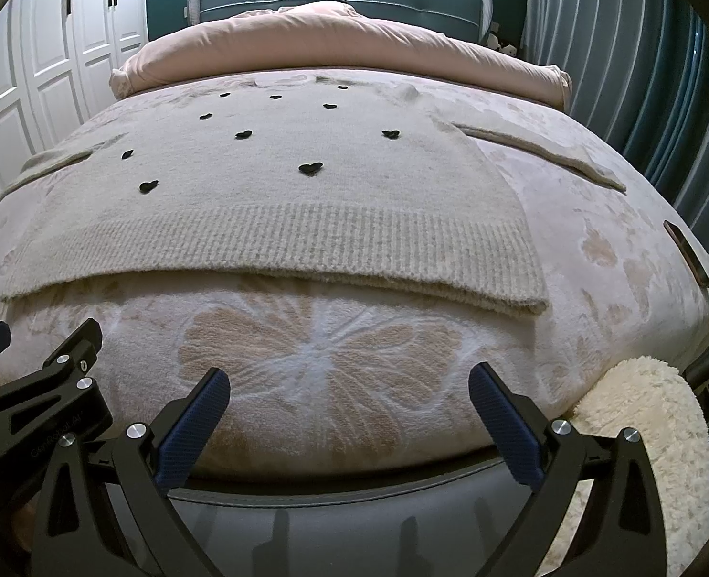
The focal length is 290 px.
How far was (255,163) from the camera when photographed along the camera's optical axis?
0.21 meters

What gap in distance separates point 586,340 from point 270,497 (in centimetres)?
20.1

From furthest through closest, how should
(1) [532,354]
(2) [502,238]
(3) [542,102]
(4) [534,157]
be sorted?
(3) [542,102] > (4) [534,157] > (2) [502,238] > (1) [532,354]

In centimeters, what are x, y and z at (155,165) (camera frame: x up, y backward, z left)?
(11.4, -21.1, 18.5)

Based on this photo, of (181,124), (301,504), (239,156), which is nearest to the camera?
(301,504)

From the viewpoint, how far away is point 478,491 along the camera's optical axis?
104mm

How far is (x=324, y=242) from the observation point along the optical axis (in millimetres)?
153

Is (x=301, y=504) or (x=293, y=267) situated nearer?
(x=301, y=504)

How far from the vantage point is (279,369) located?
0.12 meters

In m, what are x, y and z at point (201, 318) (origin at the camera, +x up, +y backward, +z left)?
(-0.015, -0.127, 0.073)

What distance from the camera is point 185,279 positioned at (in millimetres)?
138

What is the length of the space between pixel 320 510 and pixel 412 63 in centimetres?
98.2

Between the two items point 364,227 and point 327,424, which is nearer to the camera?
point 327,424

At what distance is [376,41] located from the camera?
62.1 cm

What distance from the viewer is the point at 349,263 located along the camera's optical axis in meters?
0.14

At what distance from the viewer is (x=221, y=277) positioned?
0.14 metres

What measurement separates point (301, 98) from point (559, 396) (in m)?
0.44

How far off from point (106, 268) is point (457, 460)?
8.60 inches

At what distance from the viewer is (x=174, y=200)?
172mm

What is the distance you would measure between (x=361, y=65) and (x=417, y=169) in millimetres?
733

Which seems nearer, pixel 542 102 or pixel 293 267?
pixel 293 267

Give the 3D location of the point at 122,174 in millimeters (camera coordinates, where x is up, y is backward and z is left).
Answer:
(108, -201, 222)

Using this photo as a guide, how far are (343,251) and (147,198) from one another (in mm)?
158
